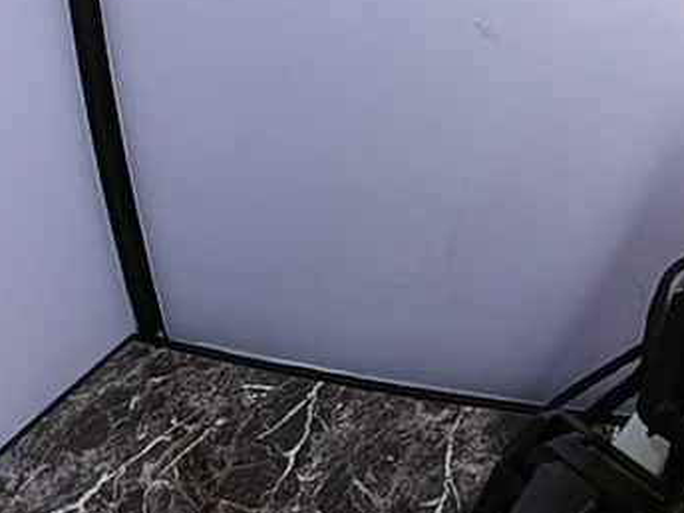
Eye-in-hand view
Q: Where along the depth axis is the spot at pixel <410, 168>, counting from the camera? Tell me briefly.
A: The spot at pixel <410, 168> is at a depth of 721 millimeters.
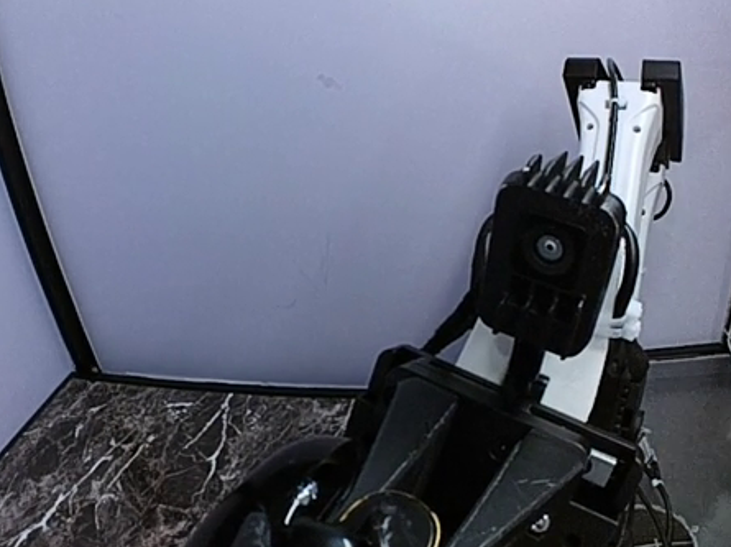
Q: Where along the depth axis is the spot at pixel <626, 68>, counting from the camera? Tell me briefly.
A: The spot at pixel <626, 68> is at a depth of 541 millimeters.
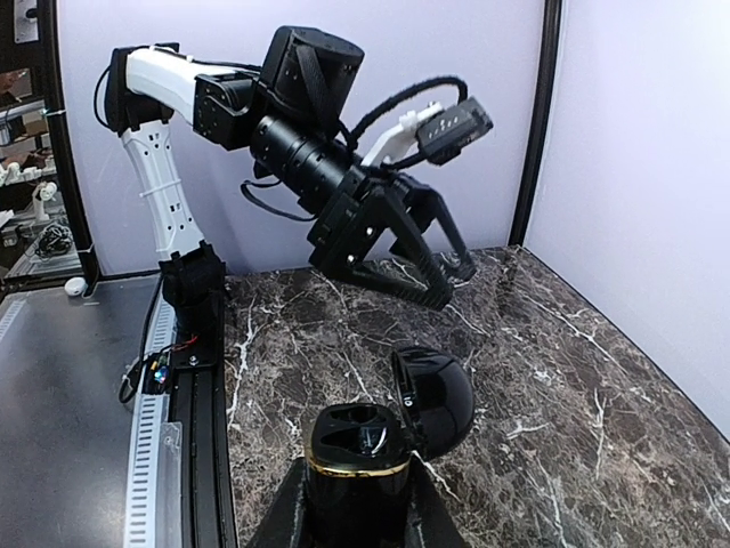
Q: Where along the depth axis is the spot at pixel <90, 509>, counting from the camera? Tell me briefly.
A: The spot at pixel <90, 509> is at a depth of 317 millimeters.
